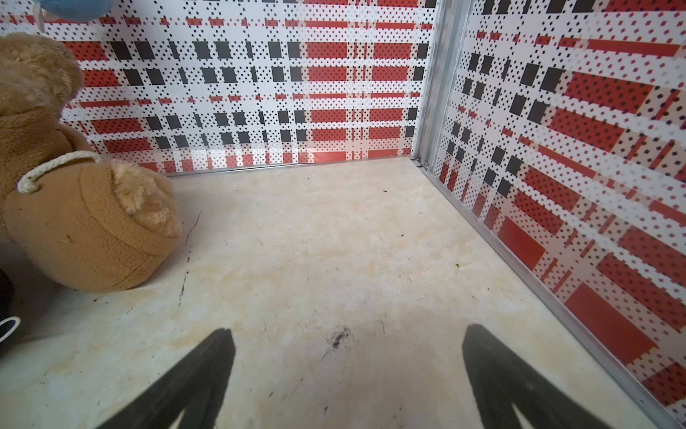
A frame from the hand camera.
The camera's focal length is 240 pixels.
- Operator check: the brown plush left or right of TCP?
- I'd say left.
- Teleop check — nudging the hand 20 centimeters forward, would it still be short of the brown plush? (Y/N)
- N
